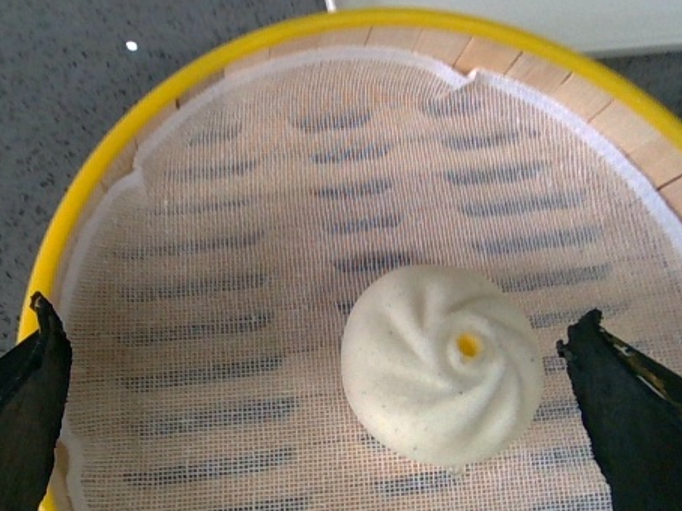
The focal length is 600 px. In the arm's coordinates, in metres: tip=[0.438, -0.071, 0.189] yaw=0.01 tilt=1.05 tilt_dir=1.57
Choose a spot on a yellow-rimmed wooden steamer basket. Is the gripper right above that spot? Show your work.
Yellow-rimmed wooden steamer basket: pixel (329, 151)
Where the gripper would land: (271, 435)
Error right in the image: about 0.019 m
Error up in the image: about 0.094 m
Image right, in the arm's axes = (cos(yaw), sin(yaw)) = (cos(0.01), sin(0.01)) = (1.000, 0.010)
Image up, in the arm's axes = (-sin(yaw), cos(yaw)) = (-0.010, 1.000)
Move = error right * image right + error up * image up = 0.019 * (1.000, 0.010) + 0.094 * (-0.010, 1.000) = (0.018, 0.094) m
New position = tip + move = (0.438, -0.071) + (0.018, 0.094) = (0.456, 0.023) m
Distance to move = sqrt(0.018^2 + 0.094^2) = 0.096 m
Lined up (within 0.02 m)? 0.096 >= 0.02, so no
